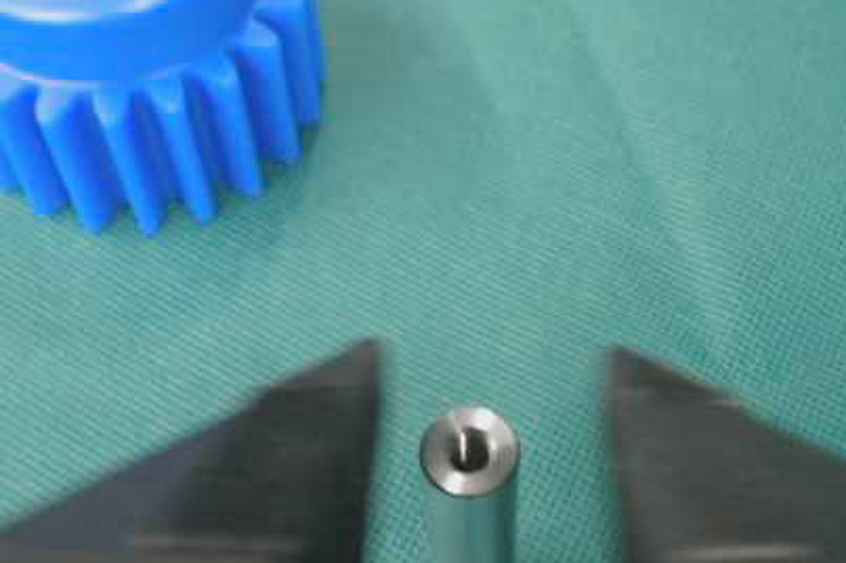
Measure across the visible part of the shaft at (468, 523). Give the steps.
True size ~ 1.1 cm
Endpoints: (427, 523), (515, 523)
Apparent size = 515 - 427 = 88 px
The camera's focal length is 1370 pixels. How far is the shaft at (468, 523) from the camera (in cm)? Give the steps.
Distance = focal length * true size / apparent size = 1370 * 1.1 / 88 = 17.1 cm
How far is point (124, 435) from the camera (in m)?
0.215
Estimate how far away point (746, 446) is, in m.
0.117
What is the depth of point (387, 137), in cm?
24.7
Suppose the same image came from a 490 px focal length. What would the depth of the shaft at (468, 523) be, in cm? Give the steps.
Distance = focal length * true size / apparent size = 490 * 1.1 / 88 = 6.1 cm
